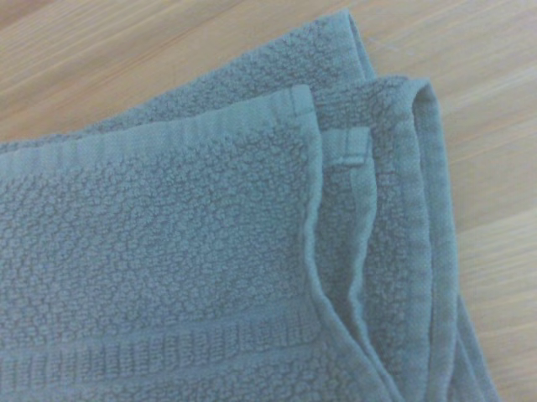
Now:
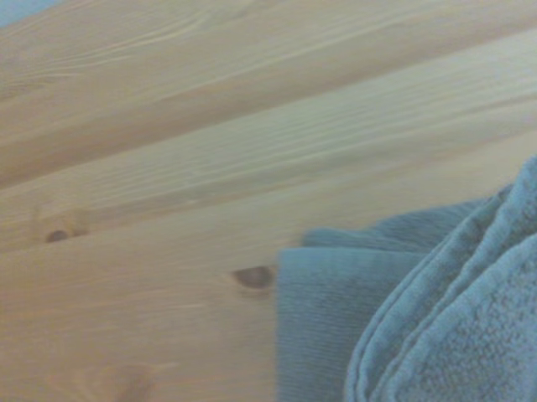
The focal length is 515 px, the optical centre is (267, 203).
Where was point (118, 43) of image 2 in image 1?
out of view
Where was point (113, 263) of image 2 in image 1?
out of view
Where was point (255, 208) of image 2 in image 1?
out of view
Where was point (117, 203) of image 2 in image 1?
out of view
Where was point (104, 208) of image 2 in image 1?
out of view
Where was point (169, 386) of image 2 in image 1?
out of view
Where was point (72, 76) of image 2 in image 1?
out of view
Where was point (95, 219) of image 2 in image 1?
out of view
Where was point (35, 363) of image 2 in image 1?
out of view
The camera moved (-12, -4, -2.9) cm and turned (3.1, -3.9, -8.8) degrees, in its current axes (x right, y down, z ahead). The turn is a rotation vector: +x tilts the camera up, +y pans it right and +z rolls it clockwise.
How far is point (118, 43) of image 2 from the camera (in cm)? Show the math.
Same point in image 1: out of view, so can't triangulate
Depth by eye ≈ 41.1 cm
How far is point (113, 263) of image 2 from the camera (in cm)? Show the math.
Same point in image 1: out of view, so can't triangulate
Depth by eye ≈ 34.5 cm
